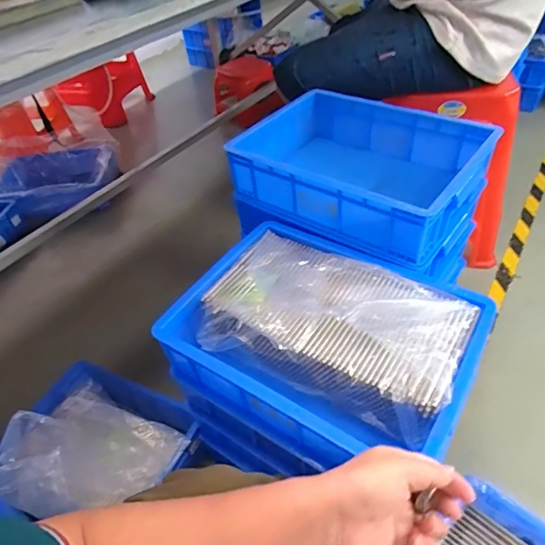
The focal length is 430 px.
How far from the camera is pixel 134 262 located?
57.74 inches

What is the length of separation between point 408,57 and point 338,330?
647 mm

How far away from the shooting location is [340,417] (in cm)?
61.7

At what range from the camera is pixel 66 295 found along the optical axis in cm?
135.6

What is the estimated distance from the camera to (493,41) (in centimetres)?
88.6

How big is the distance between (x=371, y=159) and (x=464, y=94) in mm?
250

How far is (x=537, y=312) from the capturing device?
109.9 centimetres

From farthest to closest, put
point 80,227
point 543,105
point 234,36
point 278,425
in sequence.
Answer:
point 234,36, point 543,105, point 80,227, point 278,425

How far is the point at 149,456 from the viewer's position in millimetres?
789

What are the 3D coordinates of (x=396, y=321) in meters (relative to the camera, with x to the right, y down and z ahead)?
(0.172, 0.067, 0.598)

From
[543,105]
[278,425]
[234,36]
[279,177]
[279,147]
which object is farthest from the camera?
[234,36]

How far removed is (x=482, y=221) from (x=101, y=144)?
4.457ft

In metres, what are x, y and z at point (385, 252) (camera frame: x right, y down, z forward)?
(0.186, -0.034, 0.711)

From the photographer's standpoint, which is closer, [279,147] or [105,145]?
[279,147]

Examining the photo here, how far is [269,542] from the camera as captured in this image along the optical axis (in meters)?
0.322

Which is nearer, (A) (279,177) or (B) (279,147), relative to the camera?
(A) (279,177)

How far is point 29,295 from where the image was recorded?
139.6 centimetres

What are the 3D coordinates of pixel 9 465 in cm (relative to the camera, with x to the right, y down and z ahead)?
(-39.3, 28.8, 64.6)

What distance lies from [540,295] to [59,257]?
4.666ft

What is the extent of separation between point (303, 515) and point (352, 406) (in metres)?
0.288

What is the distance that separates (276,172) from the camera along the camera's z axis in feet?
2.511

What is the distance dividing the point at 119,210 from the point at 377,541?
137.9 cm

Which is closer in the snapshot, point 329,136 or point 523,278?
point 329,136
